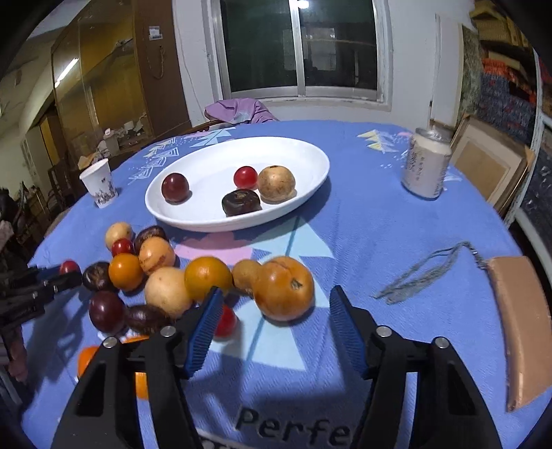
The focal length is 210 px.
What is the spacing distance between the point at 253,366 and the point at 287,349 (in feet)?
0.088

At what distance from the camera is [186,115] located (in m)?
1.246

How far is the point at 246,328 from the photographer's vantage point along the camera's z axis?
0.478ft

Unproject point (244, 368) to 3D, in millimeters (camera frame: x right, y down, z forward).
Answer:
(-22, 89, 123)

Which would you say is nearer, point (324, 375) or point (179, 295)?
point (324, 375)

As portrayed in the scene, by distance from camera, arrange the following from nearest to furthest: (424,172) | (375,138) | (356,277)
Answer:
(356,277) → (424,172) → (375,138)

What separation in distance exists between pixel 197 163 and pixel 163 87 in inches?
44.96

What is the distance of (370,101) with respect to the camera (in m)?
1.067

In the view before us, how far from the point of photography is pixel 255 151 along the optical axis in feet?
1.173

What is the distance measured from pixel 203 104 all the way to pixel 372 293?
1558 millimetres

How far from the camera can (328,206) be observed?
0.247 m

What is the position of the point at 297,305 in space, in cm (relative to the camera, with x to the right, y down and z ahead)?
(1.3, 4.5, 13.2)

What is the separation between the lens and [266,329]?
0.473ft

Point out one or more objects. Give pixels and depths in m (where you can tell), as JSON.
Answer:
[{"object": "drink can", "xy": [426, 162], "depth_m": 0.212}, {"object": "large orange tomato", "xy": [284, 287], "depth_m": 0.131}, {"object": "tan pouch", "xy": [521, 328]}, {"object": "grey cord", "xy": [428, 273]}]

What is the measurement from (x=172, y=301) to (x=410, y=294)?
0.625ft

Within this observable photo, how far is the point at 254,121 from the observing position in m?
0.967

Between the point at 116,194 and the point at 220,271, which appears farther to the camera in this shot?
the point at 116,194

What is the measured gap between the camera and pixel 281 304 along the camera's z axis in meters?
0.129
